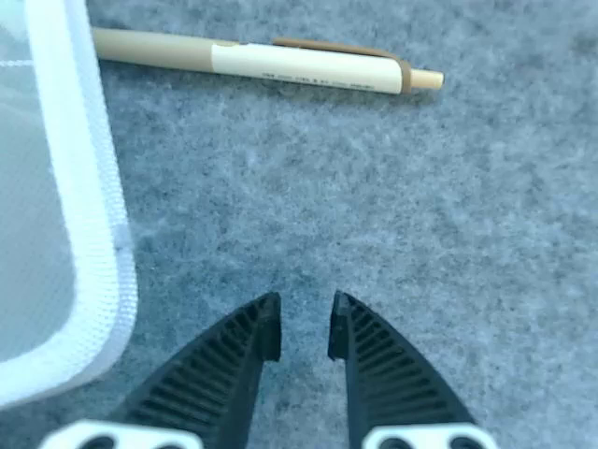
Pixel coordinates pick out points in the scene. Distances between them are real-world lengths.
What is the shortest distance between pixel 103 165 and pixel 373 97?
0.311ft

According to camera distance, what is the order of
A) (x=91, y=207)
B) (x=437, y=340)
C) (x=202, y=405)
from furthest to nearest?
(x=437, y=340)
(x=91, y=207)
(x=202, y=405)

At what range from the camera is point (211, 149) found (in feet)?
0.508

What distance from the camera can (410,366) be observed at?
9.7 centimetres

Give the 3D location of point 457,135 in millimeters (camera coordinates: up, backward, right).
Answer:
(32, -152, 53)

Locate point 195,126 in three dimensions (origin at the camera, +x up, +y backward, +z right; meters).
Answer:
(0.036, -0.156, -0.043)

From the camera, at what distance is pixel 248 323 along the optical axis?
0.370ft

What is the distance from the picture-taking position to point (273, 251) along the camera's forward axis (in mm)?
149

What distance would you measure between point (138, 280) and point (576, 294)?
0.494ft

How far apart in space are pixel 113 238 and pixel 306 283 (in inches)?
2.57

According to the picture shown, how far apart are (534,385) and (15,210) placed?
0.190 metres

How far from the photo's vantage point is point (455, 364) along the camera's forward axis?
14.0cm

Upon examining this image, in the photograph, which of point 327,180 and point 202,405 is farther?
point 327,180

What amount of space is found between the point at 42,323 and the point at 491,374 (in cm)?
15.3

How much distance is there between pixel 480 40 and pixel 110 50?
137 mm

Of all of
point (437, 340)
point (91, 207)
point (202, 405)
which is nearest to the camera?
point (202, 405)

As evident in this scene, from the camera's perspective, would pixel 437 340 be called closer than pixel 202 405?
No

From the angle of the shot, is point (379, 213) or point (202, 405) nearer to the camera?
point (202, 405)

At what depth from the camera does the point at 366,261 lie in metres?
0.147

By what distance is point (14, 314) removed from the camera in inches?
5.80

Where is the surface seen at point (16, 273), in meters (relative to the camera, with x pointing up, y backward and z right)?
(-0.017, -0.150, -0.104)

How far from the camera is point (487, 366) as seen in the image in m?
0.140

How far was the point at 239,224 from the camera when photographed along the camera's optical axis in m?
0.151
